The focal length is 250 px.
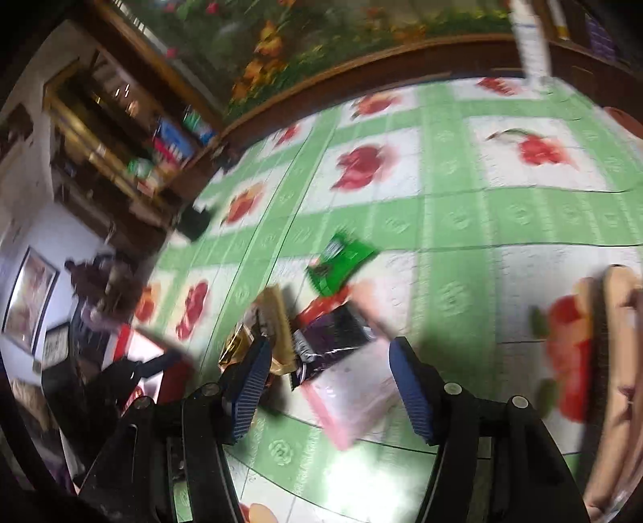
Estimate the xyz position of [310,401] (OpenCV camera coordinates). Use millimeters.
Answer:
(-12, 82, 149)

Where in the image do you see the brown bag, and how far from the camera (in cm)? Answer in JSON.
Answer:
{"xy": [273, 330], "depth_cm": 17.3}

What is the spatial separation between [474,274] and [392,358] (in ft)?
0.271

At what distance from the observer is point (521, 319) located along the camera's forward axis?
11.1cm

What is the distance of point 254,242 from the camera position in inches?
11.34

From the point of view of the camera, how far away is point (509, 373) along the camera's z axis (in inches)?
4.00

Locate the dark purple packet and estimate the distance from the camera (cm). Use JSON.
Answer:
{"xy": [334, 342], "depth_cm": 15.4}

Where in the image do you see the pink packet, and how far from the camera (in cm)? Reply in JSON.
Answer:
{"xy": [354, 406], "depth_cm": 13.1}

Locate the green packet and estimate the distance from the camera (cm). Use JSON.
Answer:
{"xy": [342, 262], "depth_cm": 18.1}

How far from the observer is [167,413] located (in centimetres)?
6.3

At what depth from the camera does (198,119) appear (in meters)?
1.087

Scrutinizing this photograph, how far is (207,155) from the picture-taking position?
122.9 cm

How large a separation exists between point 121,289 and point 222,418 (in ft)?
11.541

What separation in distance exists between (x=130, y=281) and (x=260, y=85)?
122.26 inches

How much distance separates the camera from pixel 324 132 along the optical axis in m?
0.363

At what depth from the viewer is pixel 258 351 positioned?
10.1 cm

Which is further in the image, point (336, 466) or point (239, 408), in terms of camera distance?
point (336, 466)

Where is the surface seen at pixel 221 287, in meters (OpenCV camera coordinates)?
(-0.127, 0.013, 0.277)

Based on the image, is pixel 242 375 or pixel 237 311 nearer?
pixel 242 375

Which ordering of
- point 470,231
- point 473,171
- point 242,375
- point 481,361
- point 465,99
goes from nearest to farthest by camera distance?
point 242,375
point 481,361
point 470,231
point 473,171
point 465,99

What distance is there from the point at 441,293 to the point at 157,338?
39.1cm
